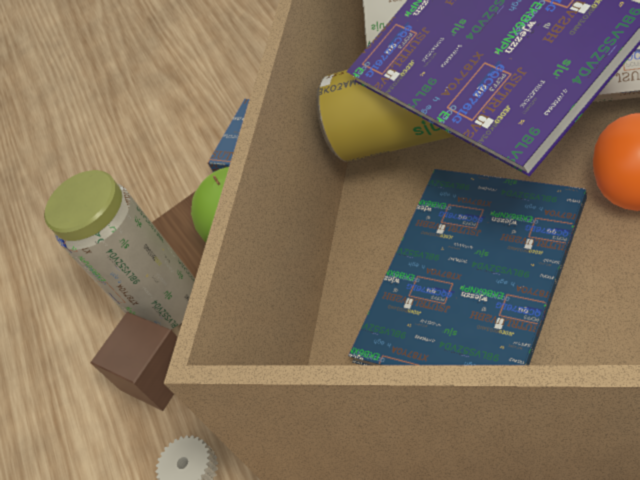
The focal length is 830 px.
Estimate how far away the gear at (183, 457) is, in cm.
64.9
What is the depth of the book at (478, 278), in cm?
67.6
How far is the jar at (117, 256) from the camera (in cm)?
65.4
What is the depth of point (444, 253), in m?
0.660
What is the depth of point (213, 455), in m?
0.628
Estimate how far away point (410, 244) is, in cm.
67.6
